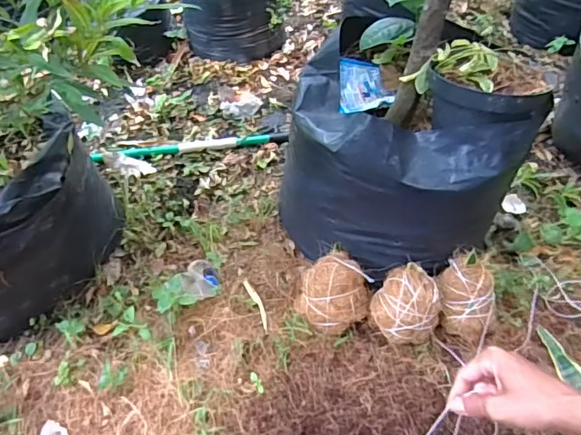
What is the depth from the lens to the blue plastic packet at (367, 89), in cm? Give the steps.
Edge pixels: (351, 58), (351, 113)
True size across the view ≈ 8.8 cm
Apparent size = 113 - 58 = 55 px
Focal length ≈ 490 px
Depth = focal length · true size / apparent size = 490 · 8.8 / 55 = 78.4 cm
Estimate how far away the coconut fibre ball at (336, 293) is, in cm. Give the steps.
Edge pixels: (333, 251), (332, 335)
True size across the view ≈ 12.1 cm
Apparent size = √((333 - 332)² + (335 - 251)²) = 84 px
Depth = focal length · true size / apparent size = 490 · 12.1 / 84 = 70.6 cm
